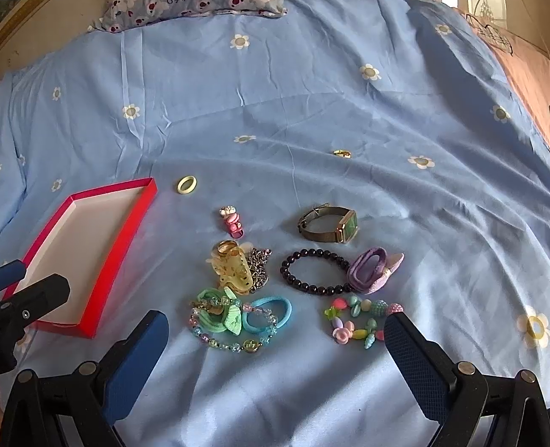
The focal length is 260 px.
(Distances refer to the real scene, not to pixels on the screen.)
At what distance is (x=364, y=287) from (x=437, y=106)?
514mm

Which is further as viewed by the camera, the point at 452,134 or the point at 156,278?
the point at 452,134

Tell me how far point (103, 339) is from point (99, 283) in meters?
0.064

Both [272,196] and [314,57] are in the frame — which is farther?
[314,57]

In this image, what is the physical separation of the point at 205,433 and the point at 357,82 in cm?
64.6

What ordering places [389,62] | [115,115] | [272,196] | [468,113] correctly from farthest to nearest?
[115,115] → [389,62] → [468,113] → [272,196]

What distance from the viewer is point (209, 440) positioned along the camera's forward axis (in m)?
0.124

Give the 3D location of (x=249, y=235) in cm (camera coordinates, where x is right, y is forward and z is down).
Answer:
(-2.8, 29.6, 1.4)

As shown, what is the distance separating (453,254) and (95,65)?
34.19 inches

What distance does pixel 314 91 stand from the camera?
20.94 inches

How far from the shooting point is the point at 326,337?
0.177 m

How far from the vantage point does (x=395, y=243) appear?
24.4cm

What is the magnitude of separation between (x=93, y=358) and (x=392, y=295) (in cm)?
28.0

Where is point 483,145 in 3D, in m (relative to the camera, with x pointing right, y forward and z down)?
(0.432, 0.397, -0.169)

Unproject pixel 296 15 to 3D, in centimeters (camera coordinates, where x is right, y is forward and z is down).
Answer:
(5.4, 50.7, -53.1)

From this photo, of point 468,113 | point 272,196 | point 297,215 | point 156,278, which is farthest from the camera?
point 468,113

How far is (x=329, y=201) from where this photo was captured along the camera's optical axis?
31.6 cm

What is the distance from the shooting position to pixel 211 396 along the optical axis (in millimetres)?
146

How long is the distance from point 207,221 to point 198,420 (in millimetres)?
241

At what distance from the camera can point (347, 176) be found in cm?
34.4

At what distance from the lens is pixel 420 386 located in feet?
0.215

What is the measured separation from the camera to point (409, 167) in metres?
0.358

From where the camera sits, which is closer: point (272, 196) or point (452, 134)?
point (272, 196)
